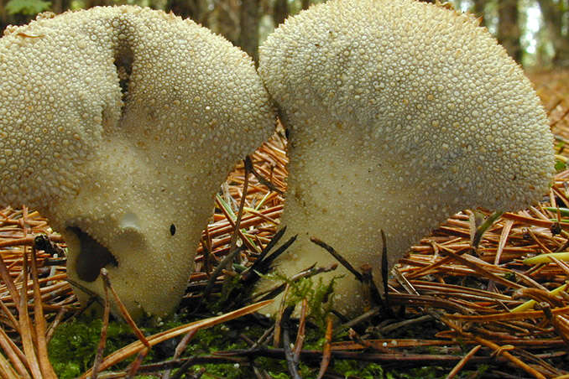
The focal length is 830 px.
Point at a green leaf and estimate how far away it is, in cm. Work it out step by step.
Pixel: (26, 3)
Edge pixels: (4, 6), (49, 4)
Apparent size = √((49 − 4)² + (6 − 4)²) = 45 px
Real size ≈ 3.0 cm
Distance = focal length × real size ÷ apparent size = 830 × 3.0 ÷ 45 = 55.3 cm
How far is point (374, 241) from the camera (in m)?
0.291
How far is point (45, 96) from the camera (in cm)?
26.6
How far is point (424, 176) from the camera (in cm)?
28.0
